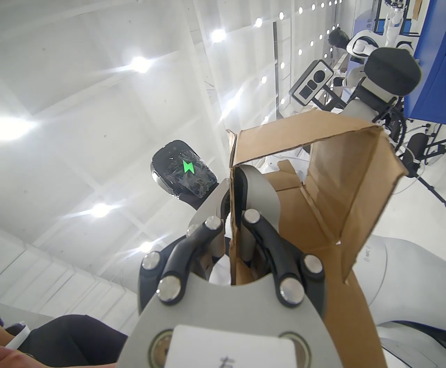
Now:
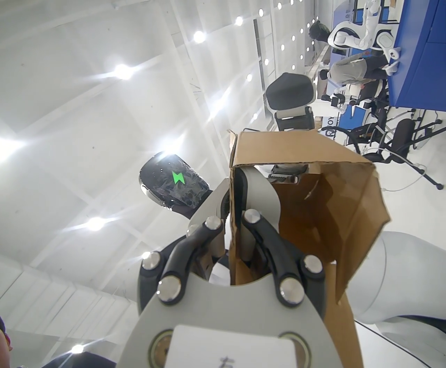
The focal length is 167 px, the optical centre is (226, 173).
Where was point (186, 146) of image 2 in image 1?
[195, 142]
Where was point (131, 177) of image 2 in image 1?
[139, 168]
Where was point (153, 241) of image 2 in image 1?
[154, 233]
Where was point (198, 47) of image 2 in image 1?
[215, 46]
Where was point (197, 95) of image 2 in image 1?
[210, 93]
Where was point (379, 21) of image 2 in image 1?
[400, 33]
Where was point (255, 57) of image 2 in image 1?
[272, 60]
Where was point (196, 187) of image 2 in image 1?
[205, 178]
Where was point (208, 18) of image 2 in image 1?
[228, 18]
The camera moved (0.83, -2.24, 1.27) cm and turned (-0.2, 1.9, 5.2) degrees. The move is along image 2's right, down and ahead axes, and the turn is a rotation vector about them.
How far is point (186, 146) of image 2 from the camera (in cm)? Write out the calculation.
Same point in image 1: (195, 142)
Lens distortion: small
Corrected for the turn = (195, 142) rotated by (0.2, -1.9, -5.2) degrees = (186, 144)
Disparity in y = 144 - 146 = -2 px, too small to triangulate
Depth: about 378.4 cm
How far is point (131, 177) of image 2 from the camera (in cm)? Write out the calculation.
Same point in image 1: (139, 168)
Lens distortion: small
Corrected for the turn = (139, 168) rotated by (0.2, -1.9, -5.2) degrees = (132, 176)
Disparity in x = 132 - 131 = 1 px, too small to triangulate
Depth: about 313.2 cm
